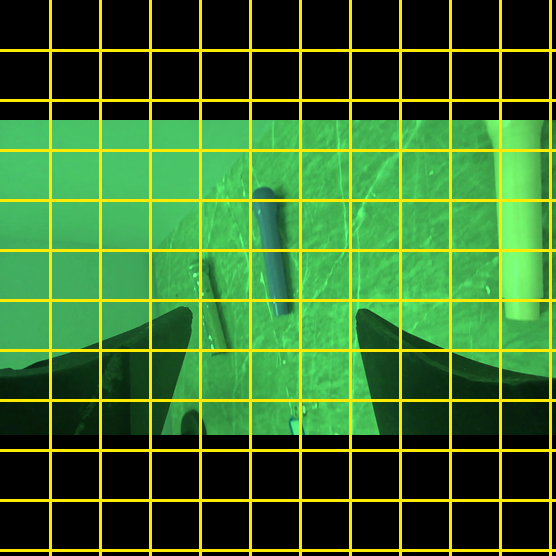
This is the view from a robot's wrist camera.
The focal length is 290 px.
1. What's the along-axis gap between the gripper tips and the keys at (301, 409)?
0.055 m
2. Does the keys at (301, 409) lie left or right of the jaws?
Right
